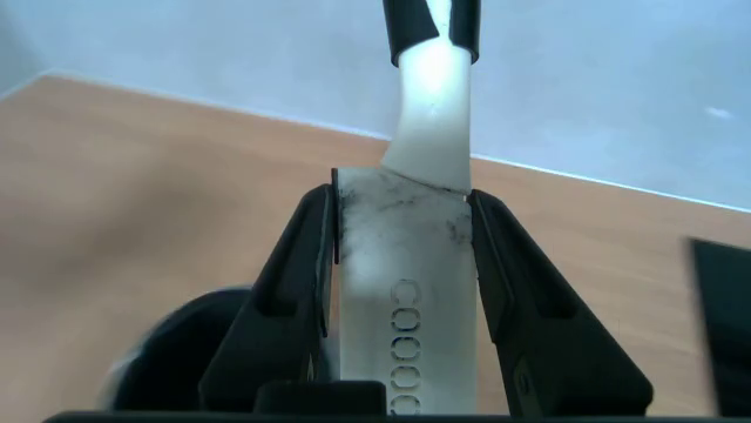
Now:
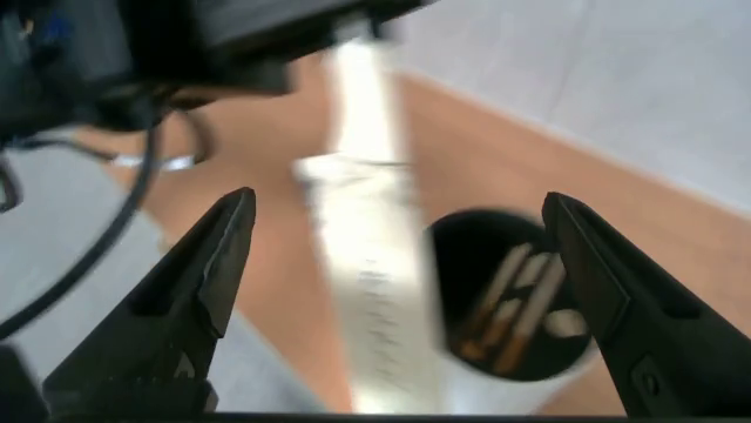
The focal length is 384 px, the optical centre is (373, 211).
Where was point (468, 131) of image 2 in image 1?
[289, 152]
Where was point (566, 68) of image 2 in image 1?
[353, 71]
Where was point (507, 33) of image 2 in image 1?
[286, 45]
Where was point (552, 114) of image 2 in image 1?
[360, 118]
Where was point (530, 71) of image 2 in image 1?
[324, 79]
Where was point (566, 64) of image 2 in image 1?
[351, 66]
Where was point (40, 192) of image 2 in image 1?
out of view
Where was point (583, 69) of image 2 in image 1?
[369, 69]
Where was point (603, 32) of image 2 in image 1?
[370, 30]
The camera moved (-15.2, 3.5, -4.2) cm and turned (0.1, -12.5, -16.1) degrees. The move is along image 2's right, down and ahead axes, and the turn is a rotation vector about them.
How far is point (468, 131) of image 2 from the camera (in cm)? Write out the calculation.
Same point in image 1: (289, 152)
Lens distortion: small
Corrected for the turn = (289, 152) rotated by (-0.1, 12.5, 16.1) degrees = (392, 145)
Shift in x = 392 - 468 = -76 px
Pixels from centre = 392 - 373 = 19 px
Depth = (focal length * move right - pixels from centre * move ahead) / shift = (384 * (-15.2) - 19 * (-4.2)) / (-76) = (-5836.8 - (-79.8)) / (-76) = -5757 / (-76) = 75.8 cm
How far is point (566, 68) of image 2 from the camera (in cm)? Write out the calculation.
Same point in image 1: (353, 71)
Lens distortion: small
Corrected for the turn = (353, 71) rotated by (-0.1, 12.5, 16.1) degrees = (477, 80)
Shift in x = 477 - 566 = -89 px
Pixels from centre = 477 - 373 = 104 px
Depth = (focal length * move right - pixels from centre * move ahead) / shift = (384 * (-15.2) - 104 * (-4.2)) / (-89) = (-5836.8 - (-436.8)) / (-89) = -5400 / (-89) = 60.7 cm
